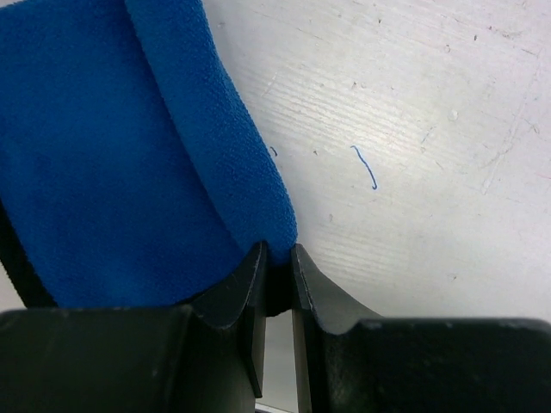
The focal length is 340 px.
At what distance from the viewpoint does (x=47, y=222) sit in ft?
0.468

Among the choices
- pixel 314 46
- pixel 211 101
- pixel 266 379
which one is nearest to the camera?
pixel 211 101

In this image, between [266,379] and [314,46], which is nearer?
[314,46]

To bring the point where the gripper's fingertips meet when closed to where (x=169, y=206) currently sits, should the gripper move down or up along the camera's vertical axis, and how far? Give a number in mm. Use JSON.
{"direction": "up", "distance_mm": 20}

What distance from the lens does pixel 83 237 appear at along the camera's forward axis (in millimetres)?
146

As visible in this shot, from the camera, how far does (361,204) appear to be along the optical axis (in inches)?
6.54

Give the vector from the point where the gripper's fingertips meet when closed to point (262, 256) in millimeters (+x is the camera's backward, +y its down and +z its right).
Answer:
(20, -1, -6)

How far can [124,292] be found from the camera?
5.91 inches

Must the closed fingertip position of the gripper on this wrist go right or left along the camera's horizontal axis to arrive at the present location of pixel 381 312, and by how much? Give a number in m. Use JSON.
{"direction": "right", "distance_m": 0.053}

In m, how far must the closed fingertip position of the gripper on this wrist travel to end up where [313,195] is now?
0.034

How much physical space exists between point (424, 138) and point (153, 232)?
0.439 feet

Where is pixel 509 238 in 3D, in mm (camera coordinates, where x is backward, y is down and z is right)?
(-171, 14, 116)

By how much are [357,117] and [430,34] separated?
51 mm

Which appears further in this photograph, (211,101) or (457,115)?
(457,115)

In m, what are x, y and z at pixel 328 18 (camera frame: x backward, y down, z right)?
(-0.154, -0.089, 0.021)

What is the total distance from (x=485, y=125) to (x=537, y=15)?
5.4 cm

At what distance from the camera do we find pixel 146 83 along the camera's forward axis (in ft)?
0.459

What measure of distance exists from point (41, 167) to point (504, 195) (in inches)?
8.43

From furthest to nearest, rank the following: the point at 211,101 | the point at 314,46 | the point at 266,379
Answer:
the point at 266,379 → the point at 314,46 → the point at 211,101

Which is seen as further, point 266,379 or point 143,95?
point 266,379

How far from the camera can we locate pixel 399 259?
0.560ft

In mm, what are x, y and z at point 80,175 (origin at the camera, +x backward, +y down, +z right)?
(-142, -16, -86)

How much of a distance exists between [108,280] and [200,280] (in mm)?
40

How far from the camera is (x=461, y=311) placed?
176mm

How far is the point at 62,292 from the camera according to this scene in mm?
145

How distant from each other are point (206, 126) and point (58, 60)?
0.213 feet

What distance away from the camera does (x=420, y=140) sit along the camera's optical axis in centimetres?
16.3
